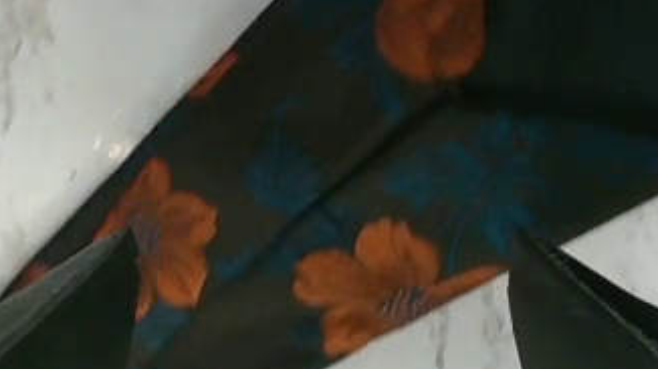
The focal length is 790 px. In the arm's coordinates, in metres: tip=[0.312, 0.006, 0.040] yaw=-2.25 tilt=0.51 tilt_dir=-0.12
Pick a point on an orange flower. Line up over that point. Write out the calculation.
Orange flower: pixel (372, 291)
Where the gripper would land: (351, 199)
Error right in the image ≈ 0.004 m
Error up in the image ≈ -0.025 m
Image right, in the arm's axes = (cos(yaw), sin(yaw)) = (cos(-2.25), sin(-2.25)) = (-0.628, -0.778)
Image up, in the arm's axes = (-sin(yaw), cos(yaw)) = (0.778, -0.628)
Move = error right × image right + error up × image up = 0.004 × (-0.628, -0.778) + (-0.025) × (0.778, -0.628) = (-0.022, 0.013) m
Goal = tip + move = (0.312, 0.006) + (-0.022, 0.013) = (0.290, 0.019) m
Distance to move = √((-0.022)² + 0.013²) = 0.026 m
Already lined up (within 0.02 m)? 0.026 ≥ 0.02, so no
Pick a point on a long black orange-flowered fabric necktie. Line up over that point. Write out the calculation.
Long black orange-flowered fabric necktie: pixel (533, 39)
Where the gripper would land: (351, 199)
Error right in the image ≈ 0.035 m
Error up in the image ≈ 0.037 m
Image right, in the arm's axes = (cos(yaw), sin(yaw)) = (cos(-2.25), sin(-2.25)) = (-0.628, -0.778)
Image up, in the arm's axes = (-sin(yaw), cos(yaw)) = (0.778, -0.628)
Move = error right × image right + error up × image up = 0.035 × (-0.628, -0.778) + 0.037 × (0.778, -0.628) = (0.007, -0.050) m
Goal = tip + move = (0.312, 0.006) + (0.007, -0.050) = (0.319, -0.044) m
Distance to move = √(0.007² + (-0.050)²) = 0.050 m
Already lined up (within 0.02 m)? 0.050 ≥ 0.02, so no
